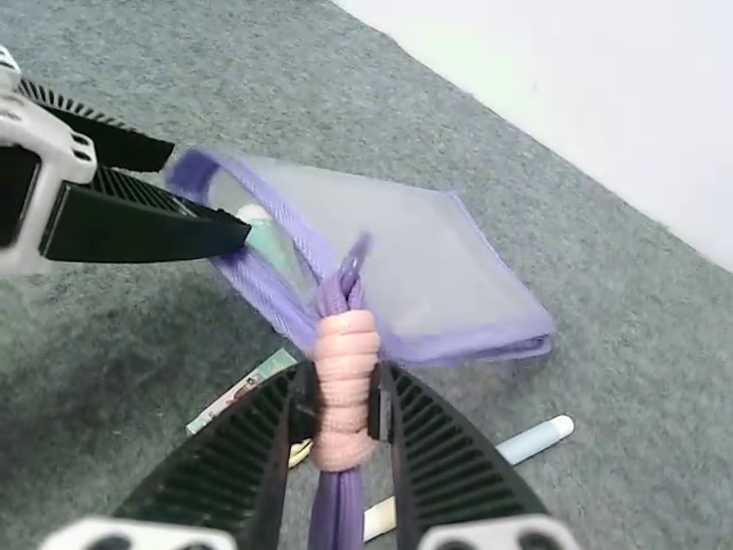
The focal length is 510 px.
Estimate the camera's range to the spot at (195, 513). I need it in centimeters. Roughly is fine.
~8 centimeters

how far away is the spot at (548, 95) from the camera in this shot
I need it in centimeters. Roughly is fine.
~48 centimeters

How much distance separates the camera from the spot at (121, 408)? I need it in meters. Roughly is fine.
~0.24 meters

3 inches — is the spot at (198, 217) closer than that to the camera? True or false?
False

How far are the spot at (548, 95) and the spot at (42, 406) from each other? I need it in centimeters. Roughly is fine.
~45 centimeters

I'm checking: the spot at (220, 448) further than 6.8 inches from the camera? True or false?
False

